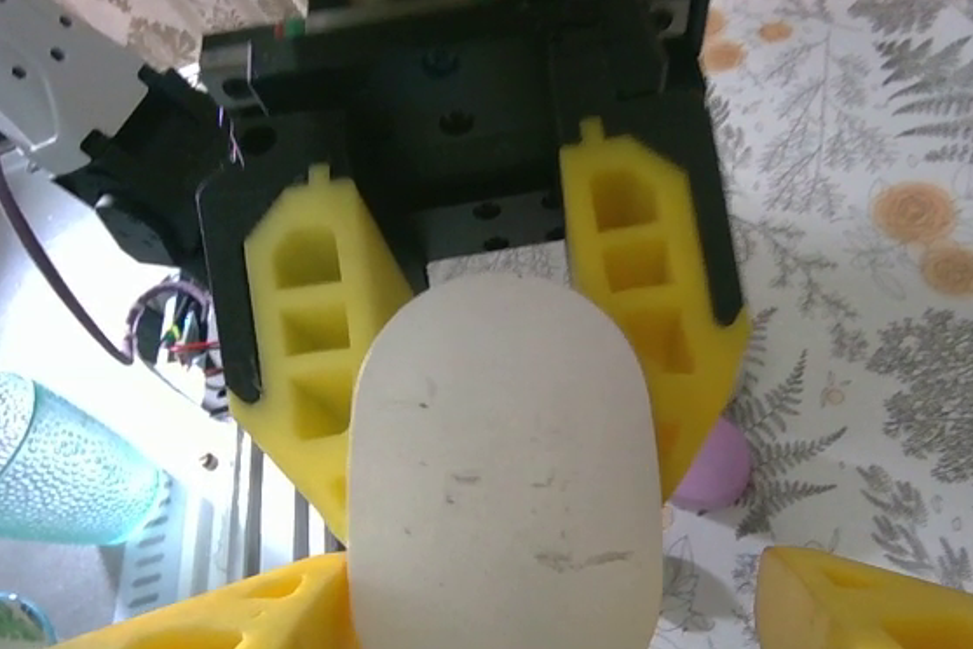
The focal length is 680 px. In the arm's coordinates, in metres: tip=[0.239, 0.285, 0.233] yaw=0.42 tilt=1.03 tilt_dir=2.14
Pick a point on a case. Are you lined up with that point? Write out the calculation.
Case: at (508, 499)
Spot straight below the gripper: (564, 583)
Offset right in the picture ≈ -0.003 m
Offset up in the picture ≈ 0.007 m
Picture right, in the arm's axes = (cos(yaw), sin(yaw)) = (cos(0.42), sin(0.42)) = (0.913, 0.408)
Picture up, in the arm's axes = (-sin(yaw), cos(yaw)) = (-0.408, 0.913)
Move = offset right · picture right + offset up · picture up = -0.003 · (0.913, 0.408) + 0.007 · (-0.408, 0.913) = (-0.006, 0.005) m
New position = tip + move = (0.239, 0.285) + (-0.006, 0.005) = (0.233, 0.290) m
Length of the move = √((-0.006)² + 0.005²) = 0.008 m
Lined up (within 0.02 m)? 0.008 < 0.02, so yes
